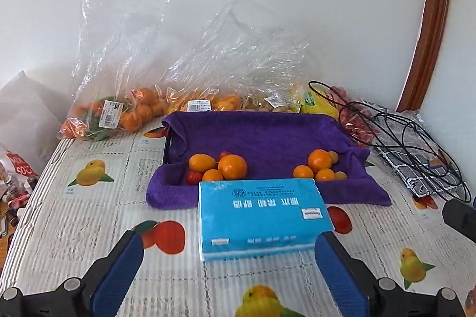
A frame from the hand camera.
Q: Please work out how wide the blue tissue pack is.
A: 9.2 centimeters
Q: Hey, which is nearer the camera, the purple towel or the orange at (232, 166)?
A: the orange
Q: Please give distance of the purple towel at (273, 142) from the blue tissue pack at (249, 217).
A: 24.0 centimeters
